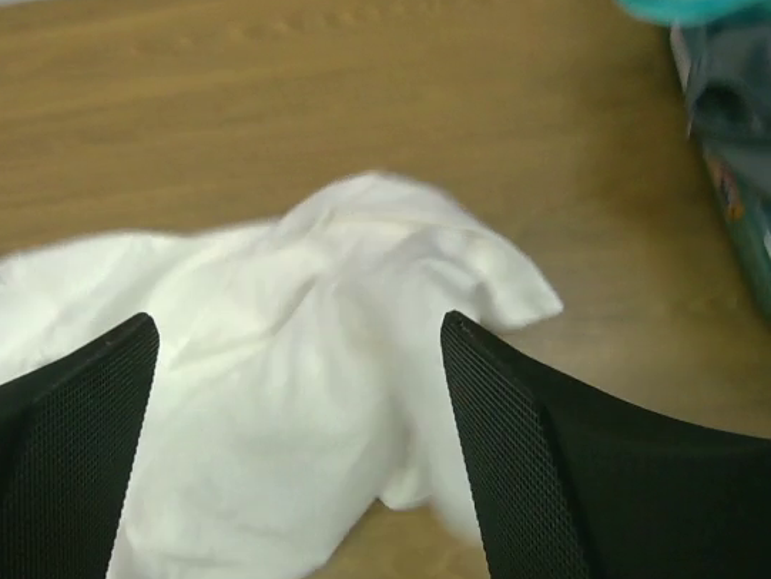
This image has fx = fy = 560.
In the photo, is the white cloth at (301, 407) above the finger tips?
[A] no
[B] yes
A
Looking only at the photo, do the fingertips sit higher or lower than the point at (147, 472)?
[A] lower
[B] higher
B
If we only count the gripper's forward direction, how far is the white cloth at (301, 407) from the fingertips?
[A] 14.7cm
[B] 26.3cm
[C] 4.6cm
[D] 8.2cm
D
